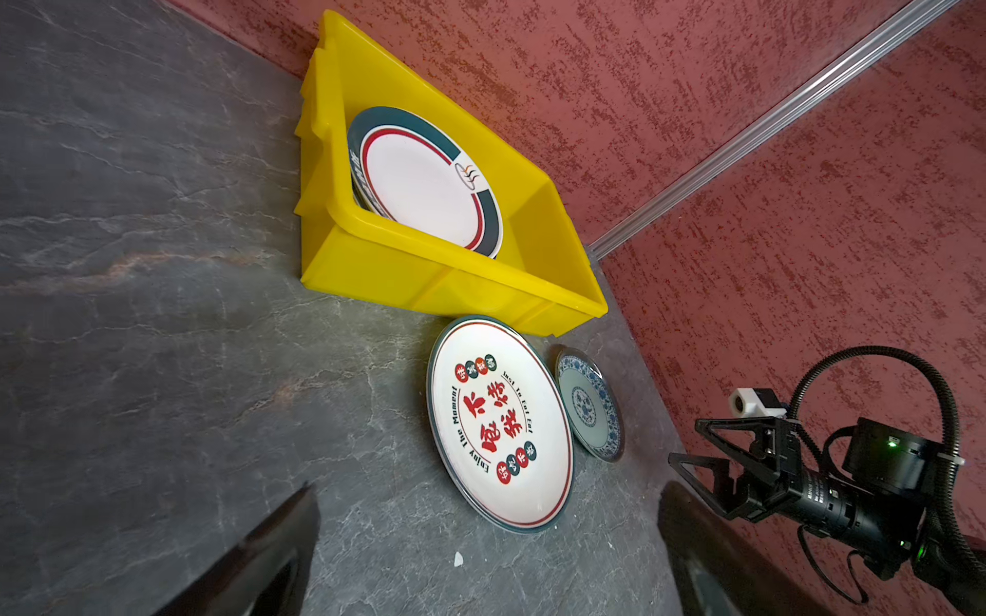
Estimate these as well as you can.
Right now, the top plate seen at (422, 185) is 13.2 in from the gripper tips.
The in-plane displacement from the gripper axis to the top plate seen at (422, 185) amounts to 2.6 in left and 1.1 in up.
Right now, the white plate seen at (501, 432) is 10.3 in from the gripper tips.
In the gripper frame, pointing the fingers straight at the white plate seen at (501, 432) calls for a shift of 0.6 in right and 6.9 in down.
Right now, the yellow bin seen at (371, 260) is 8.1 in from the gripper tips.
